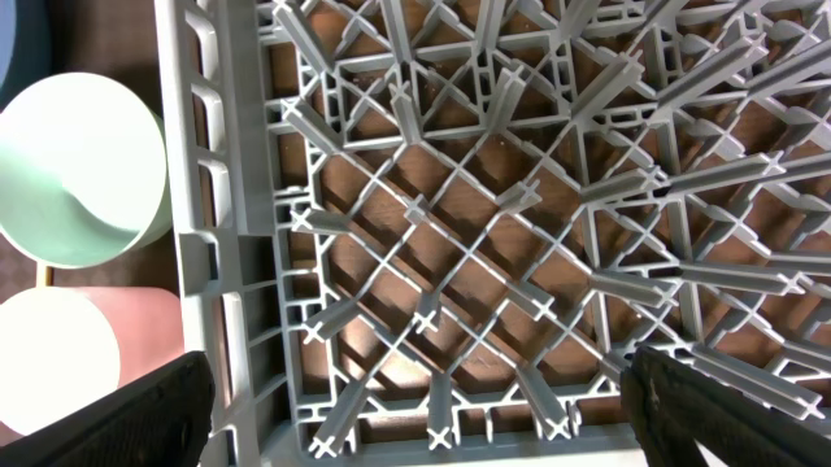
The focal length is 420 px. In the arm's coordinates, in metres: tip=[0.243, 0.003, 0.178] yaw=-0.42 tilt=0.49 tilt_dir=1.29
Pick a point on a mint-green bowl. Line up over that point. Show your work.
Mint-green bowl: at (85, 192)
Spot straight below the gripper: (432, 306)
Gap right in the image ≈ -0.249 m
Gap up in the image ≈ 0.074 m
Image right, in the arm's axes = (cos(yaw), sin(yaw)) = (cos(-0.42), sin(-0.42)) = (0.913, -0.408)
Image up, in the arm's axes = (-sin(yaw), cos(yaw)) = (0.408, 0.913)
Move = gap right × image right + gap up × image up = -0.249 × (0.913, -0.408) + 0.074 × (0.408, 0.913) = (-0.197, 0.169) m
New position = tip + move = (0.243, 0.003) + (-0.197, 0.169) = (0.046, 0.172) m
Length of the move = √((-0.197)² + 0.169²) = 0.260 m
Lined up before moving (within 0.02 m)? 0.260 ≥ 0.02, so no
